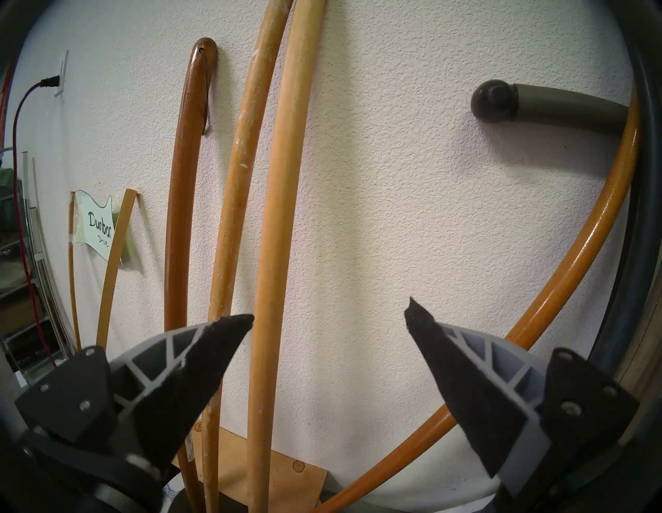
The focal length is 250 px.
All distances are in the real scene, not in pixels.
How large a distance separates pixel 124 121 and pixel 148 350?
50.3 cm

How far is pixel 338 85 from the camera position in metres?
0.262

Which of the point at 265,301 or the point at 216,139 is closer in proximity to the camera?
the point at 265,301

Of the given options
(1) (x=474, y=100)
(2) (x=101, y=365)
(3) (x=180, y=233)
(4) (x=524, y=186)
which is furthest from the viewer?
(3) (x=180, y=233)

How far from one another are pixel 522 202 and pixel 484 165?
56mm

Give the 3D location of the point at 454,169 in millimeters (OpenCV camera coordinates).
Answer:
(133, -86, 252)

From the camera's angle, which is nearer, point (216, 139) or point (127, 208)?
point (216, 139)

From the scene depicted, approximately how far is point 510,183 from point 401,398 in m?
0.331

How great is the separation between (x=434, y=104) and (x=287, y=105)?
14.7cm

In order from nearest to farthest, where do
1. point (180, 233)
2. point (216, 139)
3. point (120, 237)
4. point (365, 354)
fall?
point (180, 233) < point (216, 139) < point (365, 354) < point (120, 237)

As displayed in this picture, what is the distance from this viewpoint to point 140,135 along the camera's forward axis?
371 mm

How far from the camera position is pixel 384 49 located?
0.772 ft

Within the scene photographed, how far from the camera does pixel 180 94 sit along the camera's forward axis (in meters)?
0.324

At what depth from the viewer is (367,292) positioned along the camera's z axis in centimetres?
32.8

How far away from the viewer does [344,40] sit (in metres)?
0.243

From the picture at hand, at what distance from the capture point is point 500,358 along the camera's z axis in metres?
0.073

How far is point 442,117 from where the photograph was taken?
9.44 inches

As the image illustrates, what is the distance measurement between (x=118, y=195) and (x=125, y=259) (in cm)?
13.7

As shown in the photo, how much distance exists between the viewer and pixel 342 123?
0.273m

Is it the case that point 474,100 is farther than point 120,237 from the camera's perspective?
No

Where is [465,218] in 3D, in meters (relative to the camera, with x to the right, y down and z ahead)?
(0.150, -0.036, 0.263)

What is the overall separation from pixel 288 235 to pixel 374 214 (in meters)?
0.109

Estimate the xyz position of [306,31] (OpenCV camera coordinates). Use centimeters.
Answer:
(-2.0, -21.5, 21.7)
